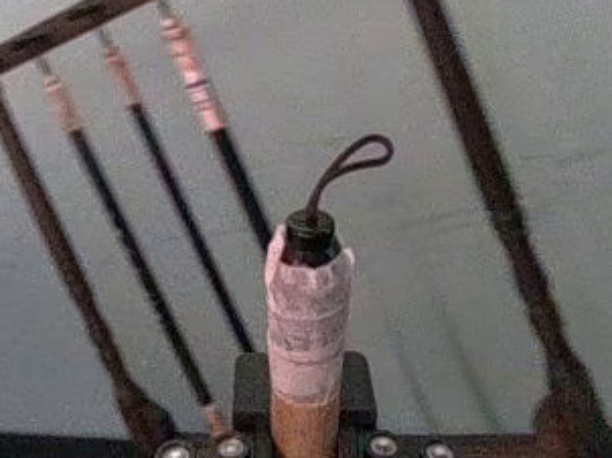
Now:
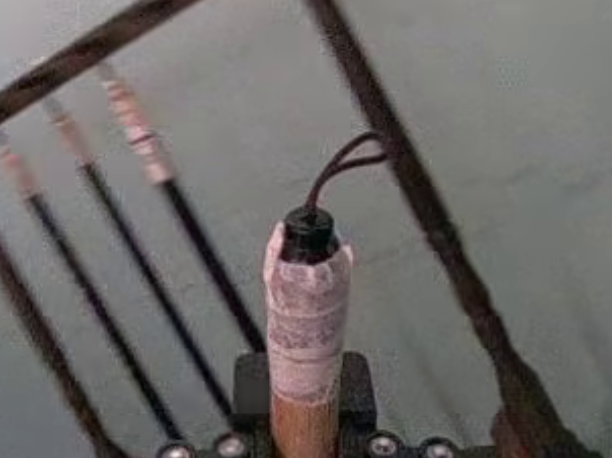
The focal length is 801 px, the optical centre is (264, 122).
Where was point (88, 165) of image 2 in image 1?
[136, 104]
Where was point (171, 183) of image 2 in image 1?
[221, 132]
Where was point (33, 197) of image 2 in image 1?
[76, 131]
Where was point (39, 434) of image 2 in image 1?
[56, 359]
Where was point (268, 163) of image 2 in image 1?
[319, 116]
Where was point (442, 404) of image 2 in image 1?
[471, 377]
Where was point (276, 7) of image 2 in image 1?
out of view
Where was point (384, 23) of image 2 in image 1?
out of view
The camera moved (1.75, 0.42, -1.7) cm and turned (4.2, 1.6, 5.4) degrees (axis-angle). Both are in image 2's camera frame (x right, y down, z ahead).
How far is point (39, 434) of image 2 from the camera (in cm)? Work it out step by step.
In image 1: (56, 359)
Lens distortion: small
Corrected for the turn = (56, 359) rotated by (-4.2, -1.6, -5.4) degrees = (53, 447)
Parallax in x = 53 - 39 = 14 px
Pixels from centre = 53 - 264 = -211 px
Depth = (focal length * move right - pixels from centre * move ahead) / parallax = (801 * 1.75 - (-211) * (-1.7)) / 14 = (1401.75 - 358.7) / 14 = 1043.05 / 14 = 74.5 cm
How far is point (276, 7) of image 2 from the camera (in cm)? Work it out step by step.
In image 1: out of view, so can't triangulate
Depth: about 44.1 cm
